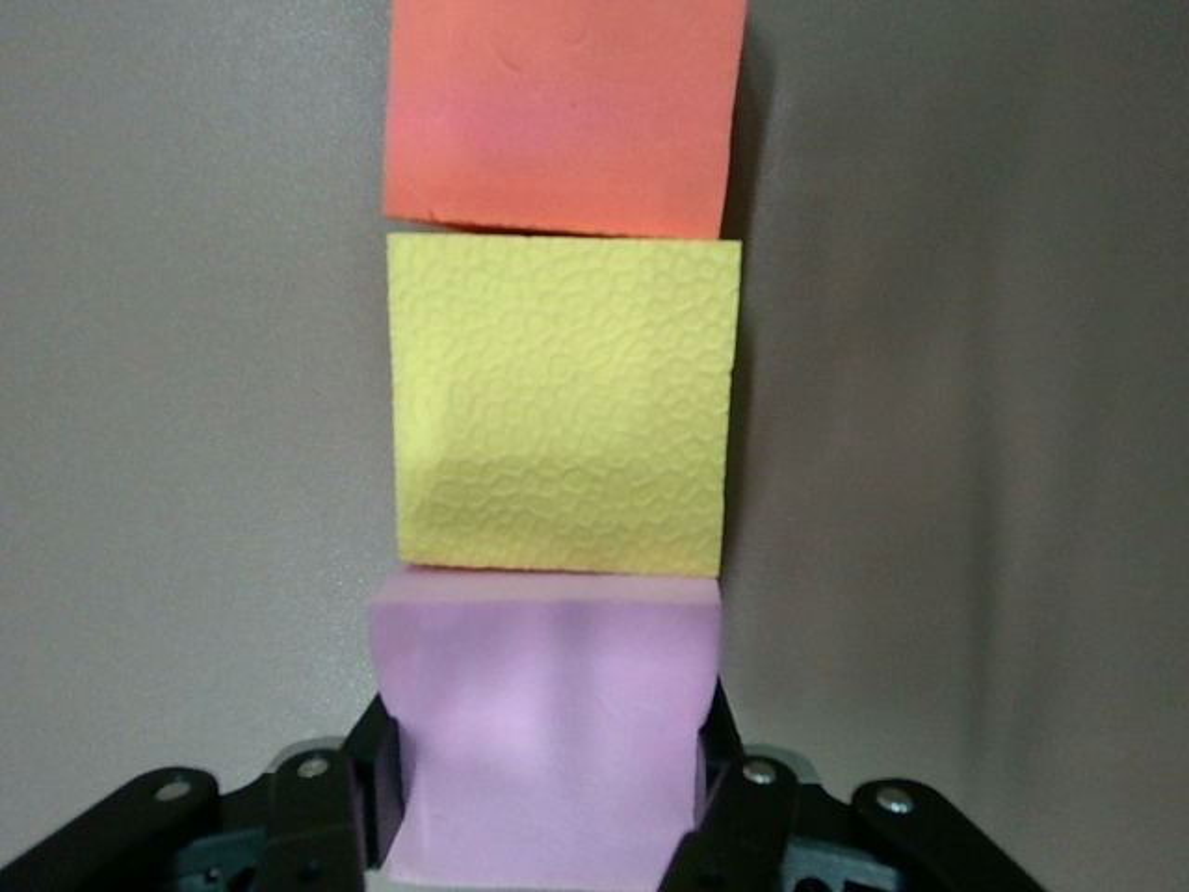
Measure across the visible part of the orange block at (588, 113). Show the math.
Real size ~ 5.7 cm
Opposite edges: (387, 105), (732, 120)
Apparent size = sqrt((732 - 387)**2 + (120 - 105)**2) = 345 px
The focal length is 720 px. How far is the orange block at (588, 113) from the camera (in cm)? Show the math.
Distance = focal length * real size / apparent size = 720 * 5.7 / 345 = 11.9 cm
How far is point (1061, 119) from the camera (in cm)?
17.8
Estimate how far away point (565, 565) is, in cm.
13.3
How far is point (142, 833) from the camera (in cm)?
9.6
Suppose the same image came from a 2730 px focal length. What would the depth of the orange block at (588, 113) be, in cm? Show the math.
Distance = focal length * real size / apparent size = 2730 * 5.7 / 345 = 45.1 cm
